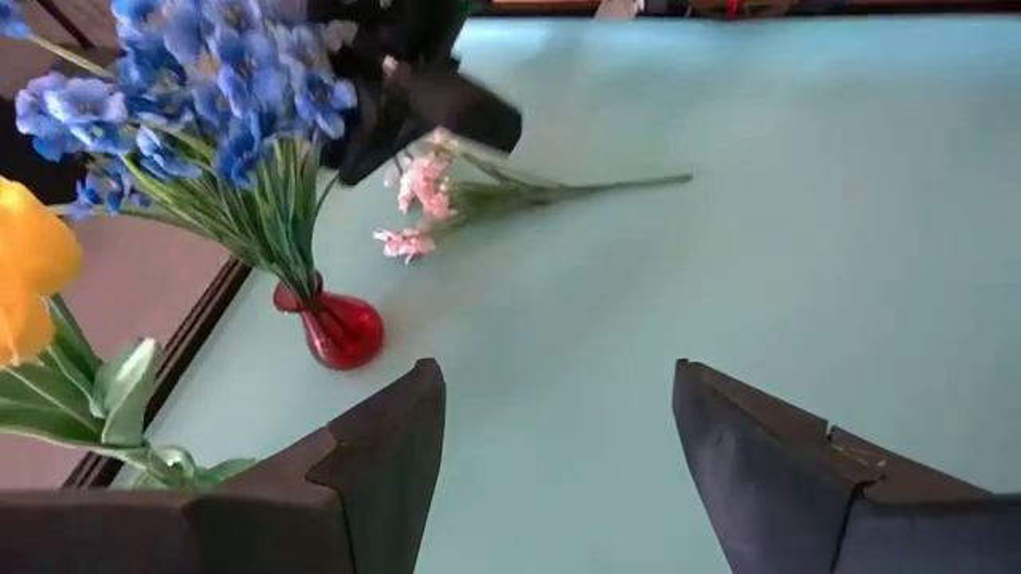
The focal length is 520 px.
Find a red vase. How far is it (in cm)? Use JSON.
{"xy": [342, 321], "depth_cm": 44.2}
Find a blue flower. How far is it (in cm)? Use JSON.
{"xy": [324, 94], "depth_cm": 26.0}
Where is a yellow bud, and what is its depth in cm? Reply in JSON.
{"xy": [40, 249], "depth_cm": 18.3}
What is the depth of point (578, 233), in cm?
50.0
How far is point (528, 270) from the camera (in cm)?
49.0
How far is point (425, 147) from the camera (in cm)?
59.1
